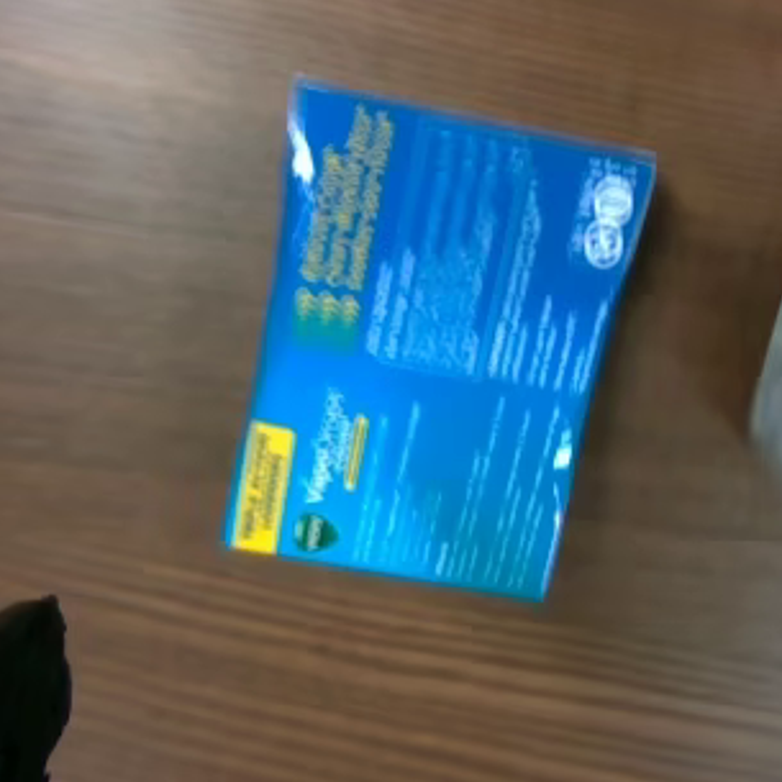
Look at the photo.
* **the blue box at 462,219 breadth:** 7.6 centimetres.
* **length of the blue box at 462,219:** 10.9 centimetres.
